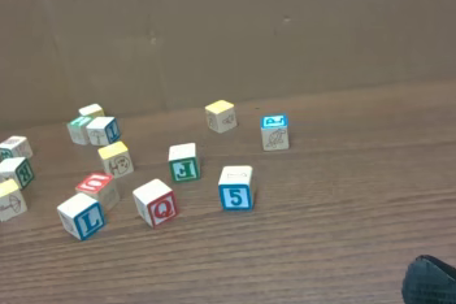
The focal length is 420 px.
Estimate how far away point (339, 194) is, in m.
0.397
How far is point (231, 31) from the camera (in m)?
0.589
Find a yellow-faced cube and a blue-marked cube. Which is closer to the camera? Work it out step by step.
Yellow-faced cube: pixel (117, 161), depth ≈ 49.0 cm
Blue-marked cube: pixel (238, 189), depth ≈ 39.4 cm
Comparison: 39.4 < 49.0
Closer: blue-marked cube
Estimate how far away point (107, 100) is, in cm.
66.6
